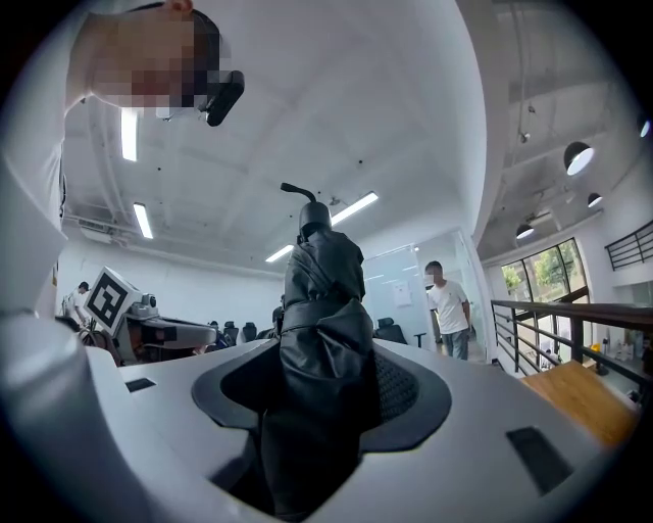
1. Are the camera and point (x=254, y=263) separated by more than 2 meters? Answer in JSON.
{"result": true}
2. Which of point (x=373, y=267) and point (x=264, y=159) is at the greater distance from the camera? Answer in JSON.
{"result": "point (x=373, y=267)"}
3. Can you tell how far point (x=388, y=242) is from the camera? Use m. Answer in JSON.
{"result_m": 3.26}
